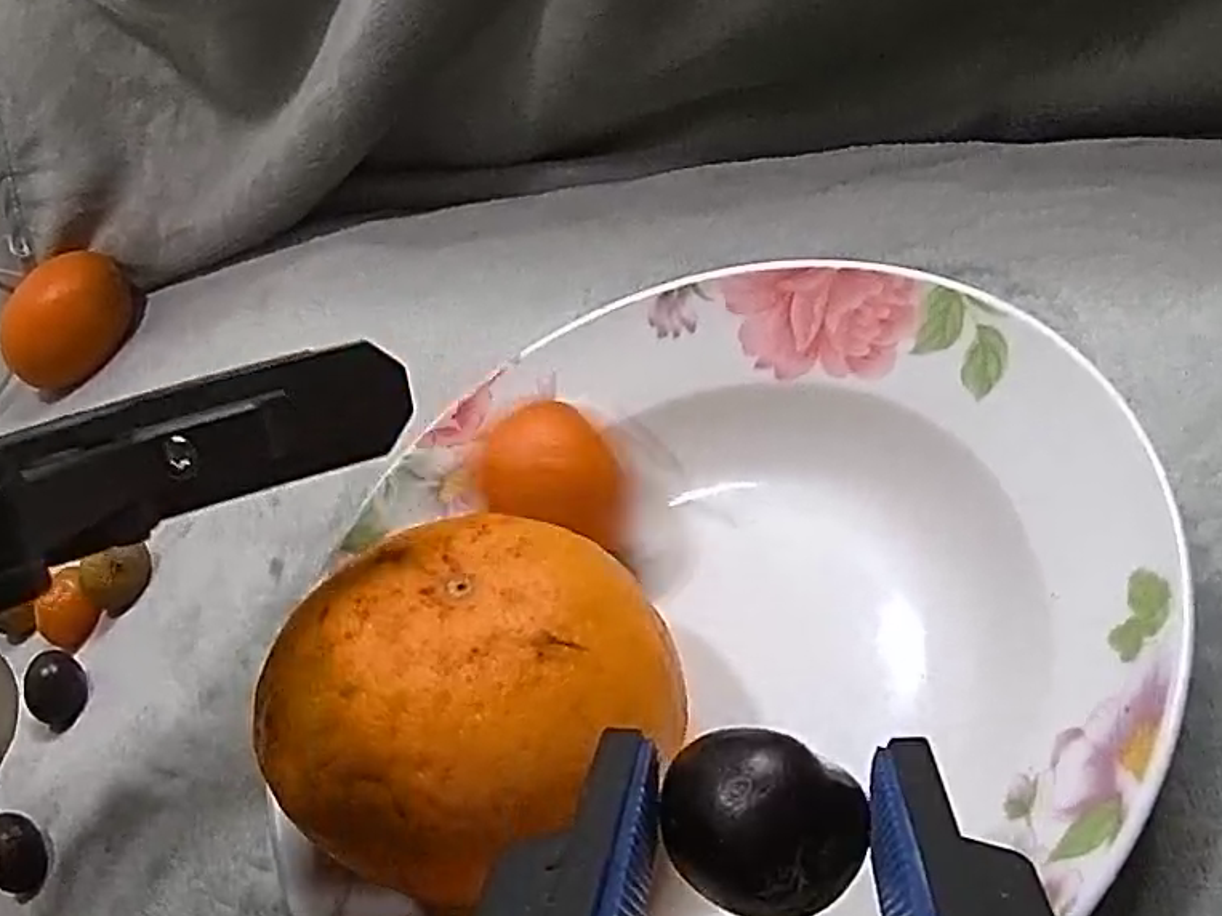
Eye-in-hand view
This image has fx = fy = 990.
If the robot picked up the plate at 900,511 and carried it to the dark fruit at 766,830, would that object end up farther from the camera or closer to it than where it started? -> closer
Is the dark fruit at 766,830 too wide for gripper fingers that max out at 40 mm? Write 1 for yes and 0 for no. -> 0
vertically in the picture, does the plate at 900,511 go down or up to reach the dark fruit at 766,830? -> down
